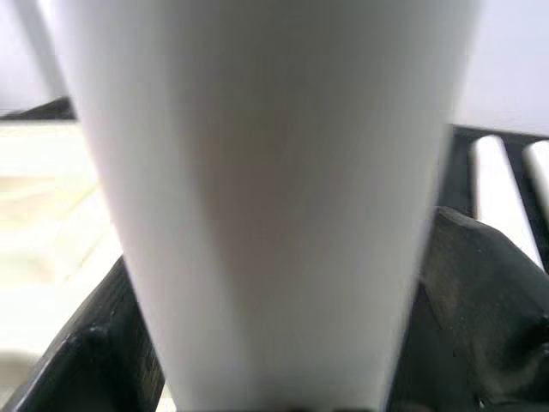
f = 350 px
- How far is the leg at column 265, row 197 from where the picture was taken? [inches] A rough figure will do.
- 2 inches from the camera.
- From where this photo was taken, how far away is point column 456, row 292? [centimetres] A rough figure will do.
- 7 centimetres or so.
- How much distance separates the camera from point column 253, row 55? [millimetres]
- It's about 38 millimetres away.
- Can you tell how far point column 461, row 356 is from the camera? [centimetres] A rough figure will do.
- Estimated at 7 centimetres.
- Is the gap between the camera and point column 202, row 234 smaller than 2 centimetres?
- no
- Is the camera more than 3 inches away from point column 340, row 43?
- no
